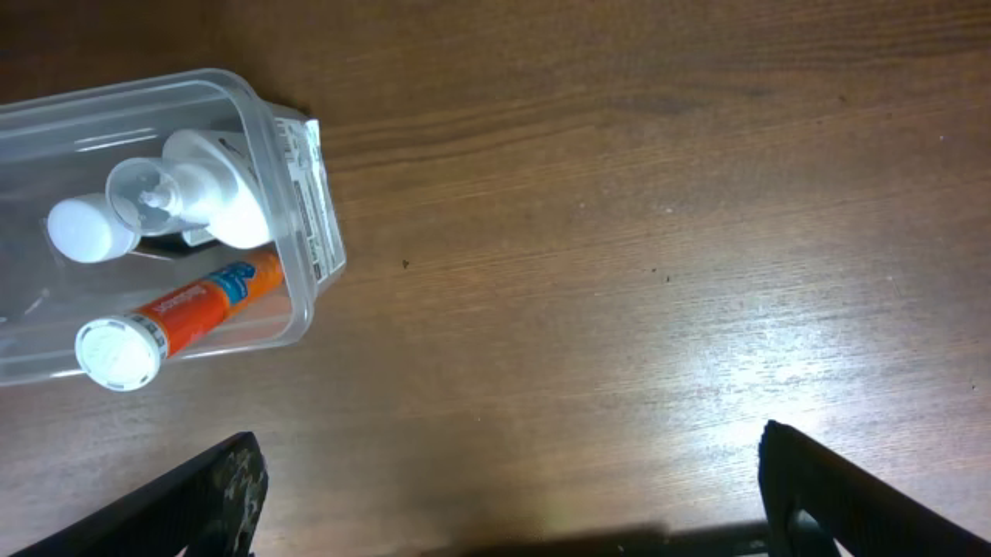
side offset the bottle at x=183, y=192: Left: 12.7 centimeters
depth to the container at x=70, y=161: 33.3 centimeters
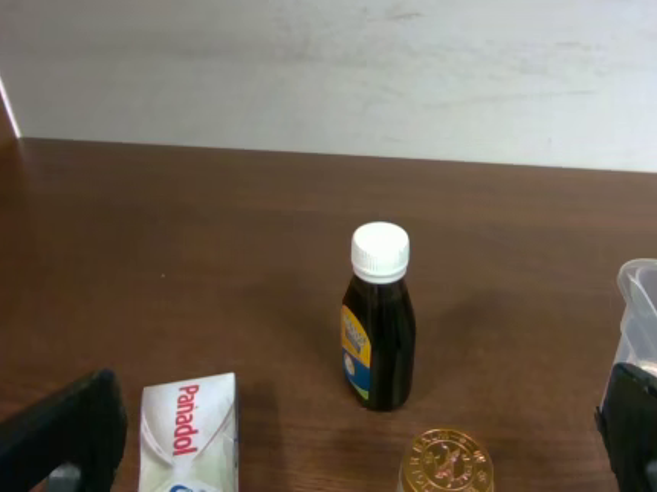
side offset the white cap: Right: 0.8 centimeters
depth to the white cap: 25.4 centimeters
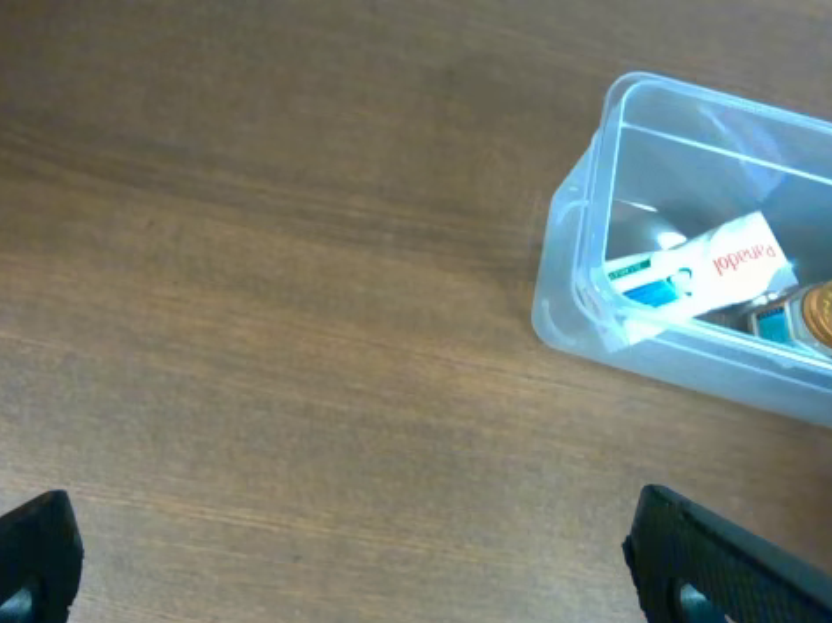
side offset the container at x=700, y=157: Right: 19.3 centimeters
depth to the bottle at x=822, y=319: 30.9 centimeters
